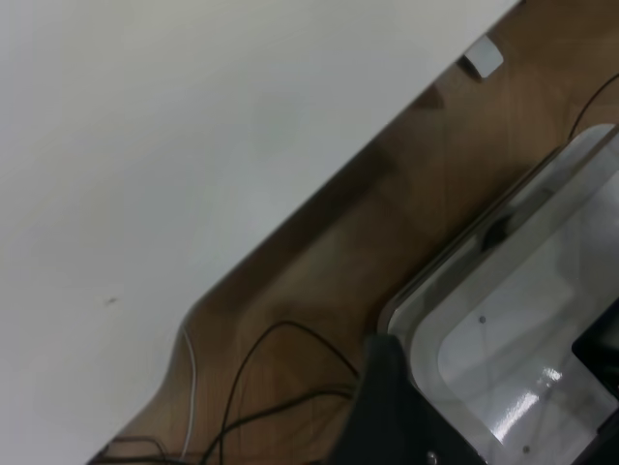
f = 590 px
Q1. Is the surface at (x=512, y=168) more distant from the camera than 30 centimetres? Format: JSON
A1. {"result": true}

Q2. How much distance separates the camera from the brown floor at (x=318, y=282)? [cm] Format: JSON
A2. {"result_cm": 47}

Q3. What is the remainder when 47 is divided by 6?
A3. The remainder is 5.

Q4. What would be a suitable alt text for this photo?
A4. A tilted view past a white surface's edge shows a brown wooden-looking floor, dark cables and a pale grey container-like object.

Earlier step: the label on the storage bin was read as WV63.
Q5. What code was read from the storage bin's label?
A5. The storage bin's label was read as WV63.

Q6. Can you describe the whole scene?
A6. A large, plain white surface fills the upper left of the view, with a brown, wood-like floor visible beyond its edge. Thin dark cables curve across the floor, and a pale grey object with rounded corners and a shiny inner surface is on the right. A blurry dark shape sits at the bottom of the frame.

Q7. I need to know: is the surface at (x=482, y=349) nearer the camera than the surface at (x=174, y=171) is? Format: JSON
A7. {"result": false}

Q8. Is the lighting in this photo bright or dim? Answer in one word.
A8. Dim

